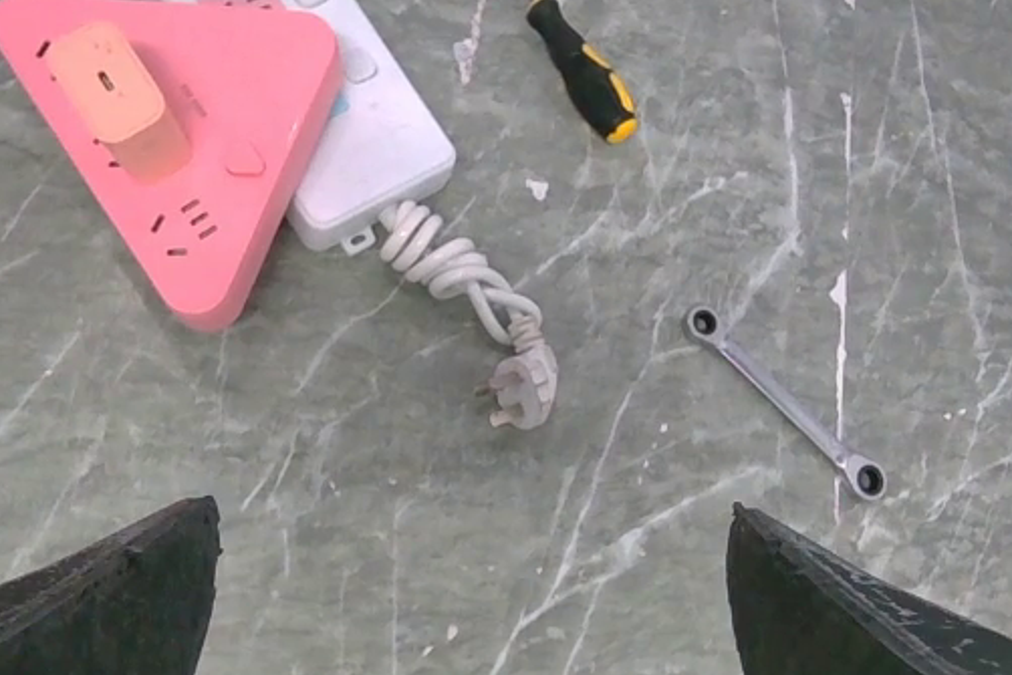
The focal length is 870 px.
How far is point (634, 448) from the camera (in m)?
0.426
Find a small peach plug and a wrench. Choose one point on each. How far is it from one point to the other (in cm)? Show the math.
Small peach plug: pixel (121, 95), depth ≈ 29.8 cm
Wrench: pixel (783, 403), depth ≈ 45.0 cm
Difference across the image ≈ 29.5 cm
Depth difference = 45.0 - 29.8 = 15.2 cm
Straight-line distance = √(difference across the image² + depth difference²) = √(29.5² + 15.2²) = 33.2 cm
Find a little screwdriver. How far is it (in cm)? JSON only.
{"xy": [587, 77], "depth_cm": 43.6}
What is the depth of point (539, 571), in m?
0.400
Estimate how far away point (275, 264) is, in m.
0.397
